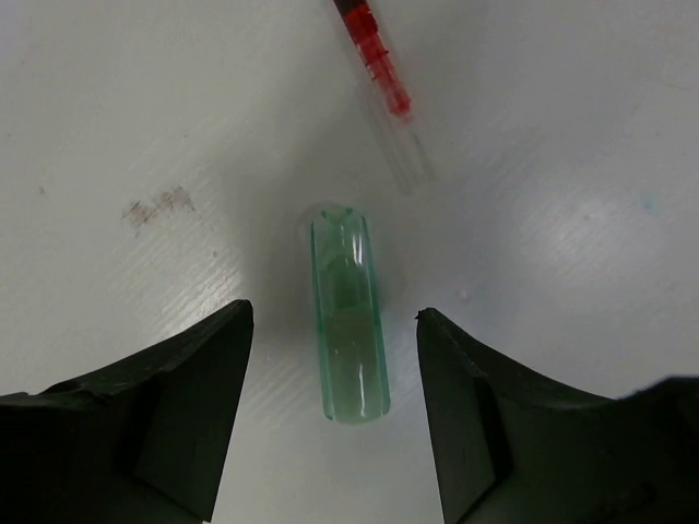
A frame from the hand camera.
Find the distance between pixel column 415, row 269 and the camera. Use m.
Approx. 0.166 meters.

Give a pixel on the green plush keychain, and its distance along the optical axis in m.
No green plush keychain visible.

